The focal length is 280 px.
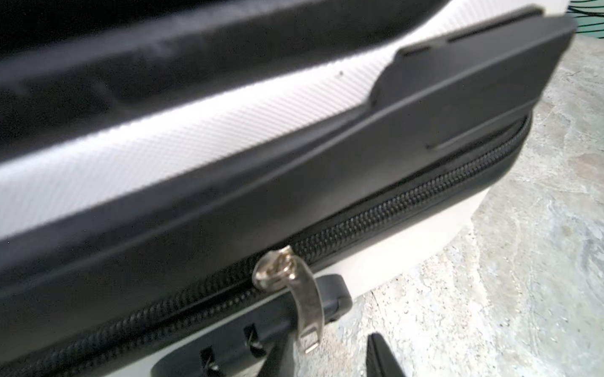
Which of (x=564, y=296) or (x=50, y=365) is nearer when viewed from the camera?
(x=50, y=365)

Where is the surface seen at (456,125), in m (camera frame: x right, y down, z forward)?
(0.040, -0.015, 0.069)

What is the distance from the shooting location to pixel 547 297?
0.568ft

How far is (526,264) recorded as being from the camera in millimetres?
187

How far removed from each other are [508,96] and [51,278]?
0.10m

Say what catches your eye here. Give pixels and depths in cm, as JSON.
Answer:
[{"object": "black lock block", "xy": [254, 342], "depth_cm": 10.4}]

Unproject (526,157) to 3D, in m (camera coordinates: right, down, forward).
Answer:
(0.210, -0.027, 0.245)

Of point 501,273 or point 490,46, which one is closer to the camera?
point 490,46

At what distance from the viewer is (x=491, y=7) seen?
2.45 inches

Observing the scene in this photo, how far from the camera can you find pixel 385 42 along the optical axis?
0.190ft

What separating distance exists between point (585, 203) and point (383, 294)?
0.613ft

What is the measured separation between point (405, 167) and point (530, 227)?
0.20 metres

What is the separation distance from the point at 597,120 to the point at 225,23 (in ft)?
1.29

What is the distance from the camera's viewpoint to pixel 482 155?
99 millimetres

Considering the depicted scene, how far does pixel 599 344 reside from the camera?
6.10 inches

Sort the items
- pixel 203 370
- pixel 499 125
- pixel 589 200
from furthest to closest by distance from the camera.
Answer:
pixel 589 200, pixel 203 370, pixel 499 125

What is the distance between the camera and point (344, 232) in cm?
9.2

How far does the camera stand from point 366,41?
0.183 feet
